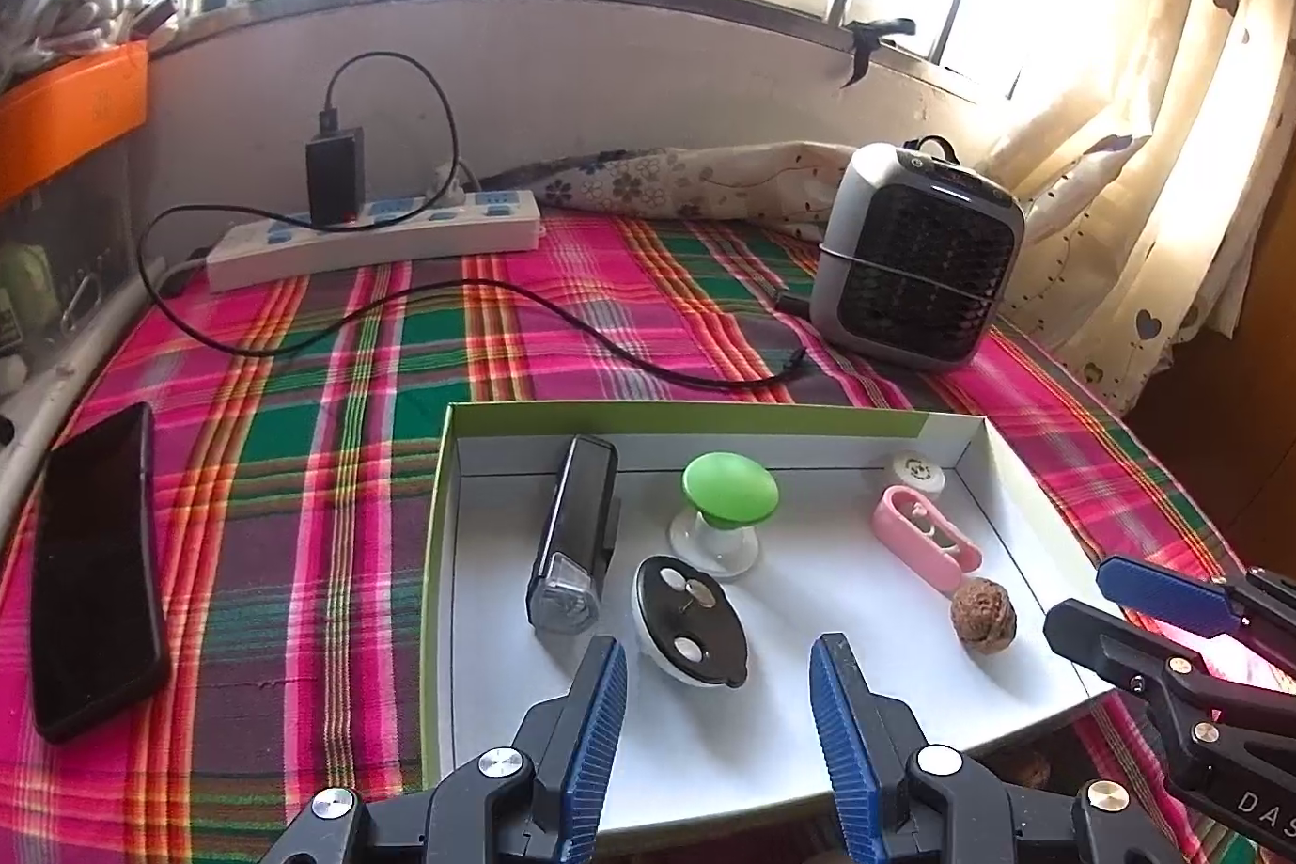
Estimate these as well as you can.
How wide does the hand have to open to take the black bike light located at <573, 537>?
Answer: 2 centimetres
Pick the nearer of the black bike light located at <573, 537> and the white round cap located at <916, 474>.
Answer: the black bike light
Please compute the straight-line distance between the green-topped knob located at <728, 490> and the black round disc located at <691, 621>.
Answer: 5 centimetres
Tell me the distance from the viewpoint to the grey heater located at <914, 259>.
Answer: 30 centimetres
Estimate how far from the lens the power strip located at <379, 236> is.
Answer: 31 centimetres
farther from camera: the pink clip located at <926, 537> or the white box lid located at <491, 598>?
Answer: the pink clip
